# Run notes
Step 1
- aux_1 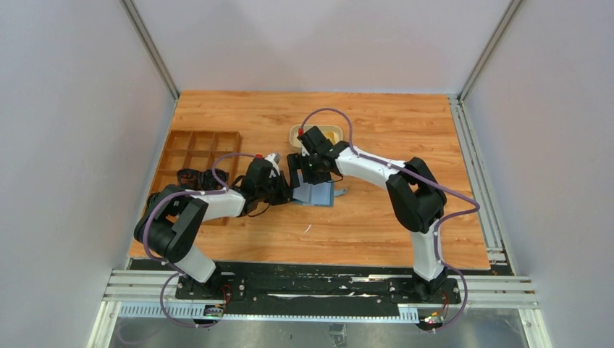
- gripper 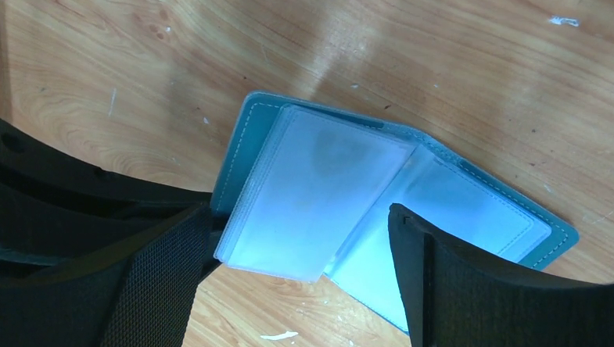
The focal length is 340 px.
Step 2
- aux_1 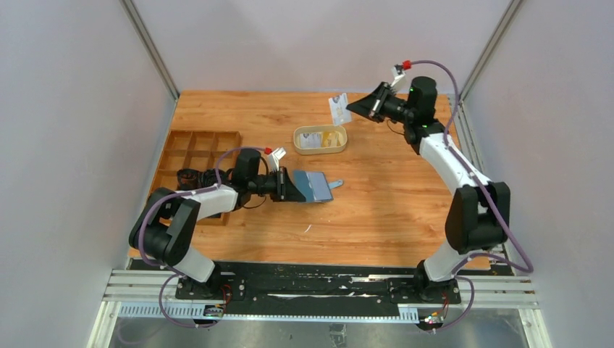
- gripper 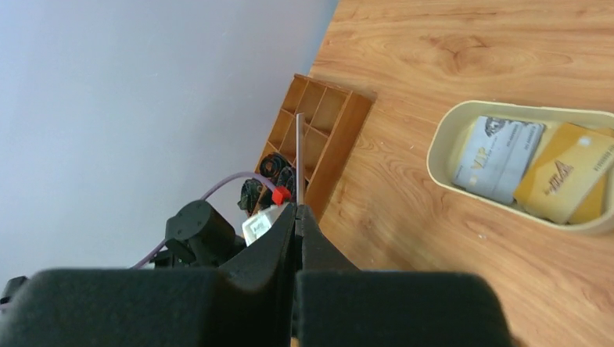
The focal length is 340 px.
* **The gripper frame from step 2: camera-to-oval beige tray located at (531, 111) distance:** 32.7 centimetres
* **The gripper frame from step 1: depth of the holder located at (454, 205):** 15.0 centimetres
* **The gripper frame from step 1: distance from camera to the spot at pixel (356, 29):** 14.4 centimetres
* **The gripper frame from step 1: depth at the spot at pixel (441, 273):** 8.9 centimetres
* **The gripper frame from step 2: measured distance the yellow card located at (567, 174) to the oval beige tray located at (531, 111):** 7.0 centimetres
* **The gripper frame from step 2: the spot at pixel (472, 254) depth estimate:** 37.0 centimetres
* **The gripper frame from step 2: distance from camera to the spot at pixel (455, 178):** 39.8 centimetres
